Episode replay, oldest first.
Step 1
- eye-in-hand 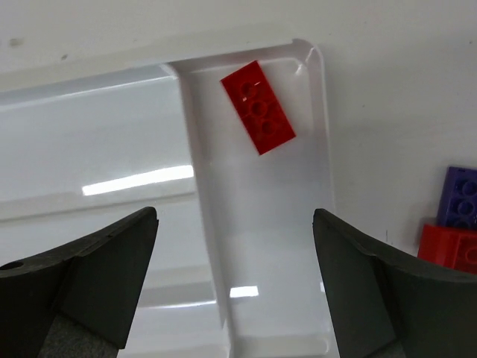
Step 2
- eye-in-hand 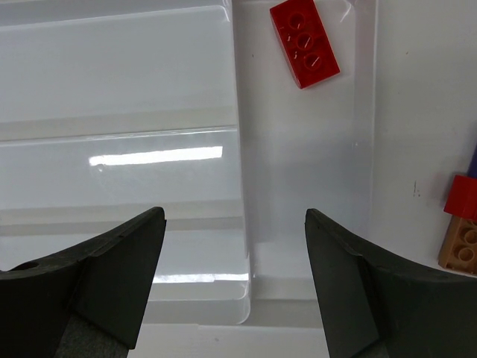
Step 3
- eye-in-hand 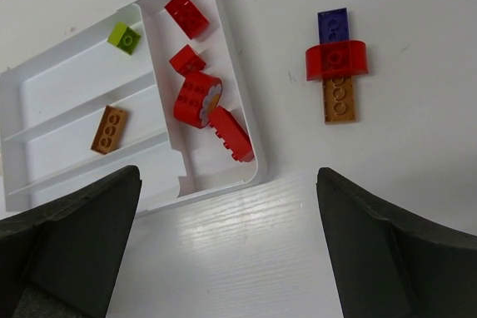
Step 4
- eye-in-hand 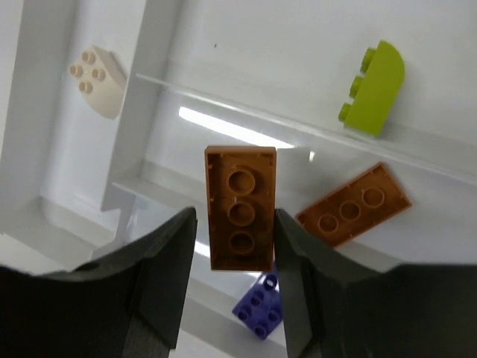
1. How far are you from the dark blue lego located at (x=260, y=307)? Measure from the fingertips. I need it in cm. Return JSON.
{"estimate_cm": 9.7}
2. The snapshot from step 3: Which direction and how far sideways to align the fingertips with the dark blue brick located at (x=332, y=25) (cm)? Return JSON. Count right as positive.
{"right_cm": 10.7}
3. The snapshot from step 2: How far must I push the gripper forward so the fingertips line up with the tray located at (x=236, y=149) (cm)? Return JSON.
{"estimate_cm": 10.0}
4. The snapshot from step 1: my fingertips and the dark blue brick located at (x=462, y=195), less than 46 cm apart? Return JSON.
{"estimate": true}
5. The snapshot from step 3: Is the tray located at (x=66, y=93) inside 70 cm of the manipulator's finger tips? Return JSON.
{"estimate": true}
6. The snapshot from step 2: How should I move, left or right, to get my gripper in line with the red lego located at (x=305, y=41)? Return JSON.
{"estimate": "right"}
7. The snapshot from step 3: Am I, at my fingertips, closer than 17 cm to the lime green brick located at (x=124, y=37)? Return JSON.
{"estimate": false}
